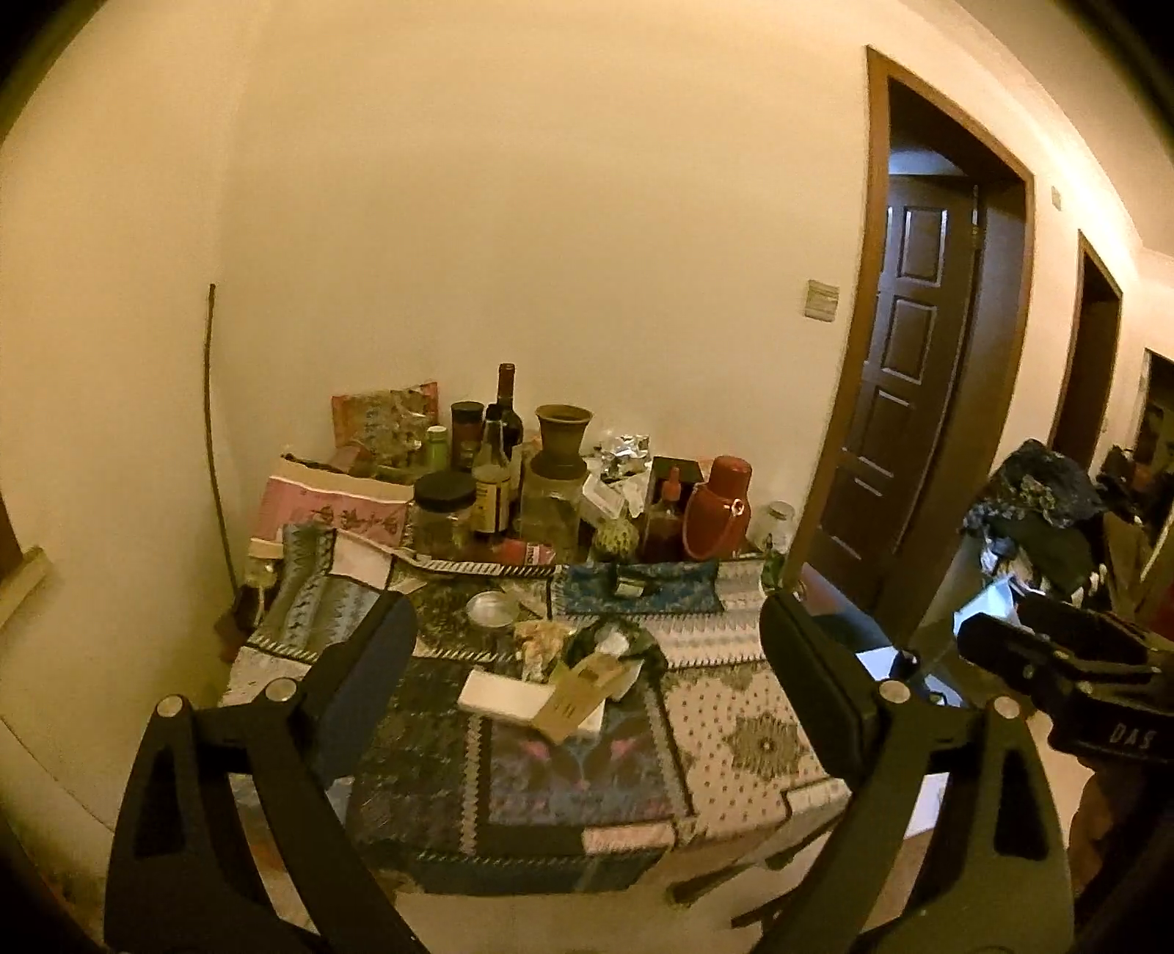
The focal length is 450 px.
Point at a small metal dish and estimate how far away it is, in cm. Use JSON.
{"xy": [490, 610], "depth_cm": 57.8}
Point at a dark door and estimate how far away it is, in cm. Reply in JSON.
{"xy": [910, 382], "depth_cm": 147.5}
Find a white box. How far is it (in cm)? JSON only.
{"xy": [503, 696], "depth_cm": 44.9}
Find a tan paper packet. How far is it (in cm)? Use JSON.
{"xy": [577, 694], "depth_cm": 43.7}
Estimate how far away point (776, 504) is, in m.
1.070
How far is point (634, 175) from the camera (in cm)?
74.4
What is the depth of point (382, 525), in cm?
66.0
